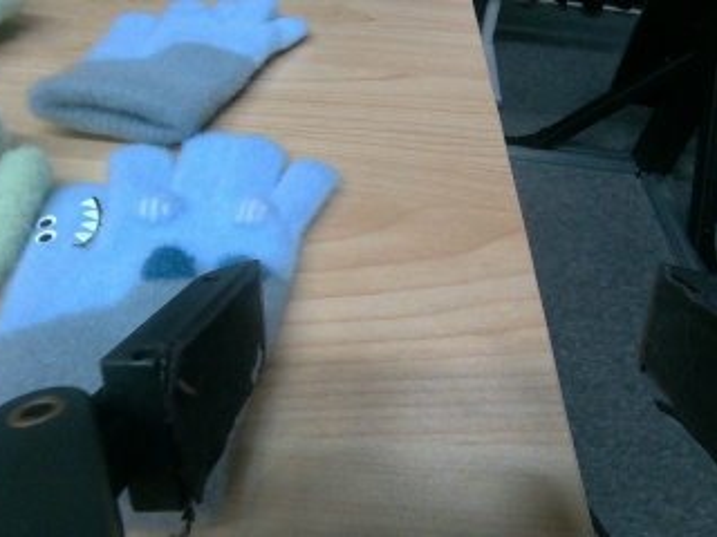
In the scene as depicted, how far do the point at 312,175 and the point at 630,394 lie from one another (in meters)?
0.820

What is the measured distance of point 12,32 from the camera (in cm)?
24.3

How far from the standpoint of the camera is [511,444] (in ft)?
0.387

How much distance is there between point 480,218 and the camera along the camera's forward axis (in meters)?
0.171

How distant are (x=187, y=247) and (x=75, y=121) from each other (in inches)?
3.14

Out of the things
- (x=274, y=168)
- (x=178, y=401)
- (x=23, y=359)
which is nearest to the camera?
(x=178, y=401)

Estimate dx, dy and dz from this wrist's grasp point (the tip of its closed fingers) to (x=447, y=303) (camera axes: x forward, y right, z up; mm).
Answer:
(35, 7, -4)

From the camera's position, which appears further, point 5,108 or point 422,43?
point 422,43

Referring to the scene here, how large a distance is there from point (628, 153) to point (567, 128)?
0.215m

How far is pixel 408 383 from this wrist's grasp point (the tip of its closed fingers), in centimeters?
3.0

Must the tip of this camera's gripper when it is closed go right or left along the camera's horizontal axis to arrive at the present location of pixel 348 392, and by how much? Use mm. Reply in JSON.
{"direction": "left", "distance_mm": 22}

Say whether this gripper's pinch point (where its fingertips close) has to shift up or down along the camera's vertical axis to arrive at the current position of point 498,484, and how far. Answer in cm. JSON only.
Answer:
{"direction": "down", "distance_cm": 4.4}

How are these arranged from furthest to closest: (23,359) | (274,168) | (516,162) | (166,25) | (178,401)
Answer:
(516,162)
(166,25)
(274,168)
(23,359)
(178,401)

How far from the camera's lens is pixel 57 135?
19.2 cm

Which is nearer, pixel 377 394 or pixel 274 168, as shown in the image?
pixel 377 394

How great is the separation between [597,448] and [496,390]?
731mm

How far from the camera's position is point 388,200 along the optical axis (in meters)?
0.175

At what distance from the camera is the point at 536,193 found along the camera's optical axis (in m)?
1.116

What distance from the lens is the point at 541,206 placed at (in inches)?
42.75

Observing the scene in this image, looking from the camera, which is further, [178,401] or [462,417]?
[462,417]

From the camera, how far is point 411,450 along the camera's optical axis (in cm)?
11.7

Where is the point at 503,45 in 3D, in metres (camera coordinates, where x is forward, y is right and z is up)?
(1.615, 0.493, 0.761)

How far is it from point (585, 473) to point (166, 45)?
760 mm

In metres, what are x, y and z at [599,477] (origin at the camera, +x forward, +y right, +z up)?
(0.698, 0.362, -0.316)

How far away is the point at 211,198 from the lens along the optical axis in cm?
15.9

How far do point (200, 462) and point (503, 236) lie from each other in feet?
0.408

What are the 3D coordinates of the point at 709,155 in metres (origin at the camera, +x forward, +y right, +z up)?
(1.014, 0.784, 0.254)
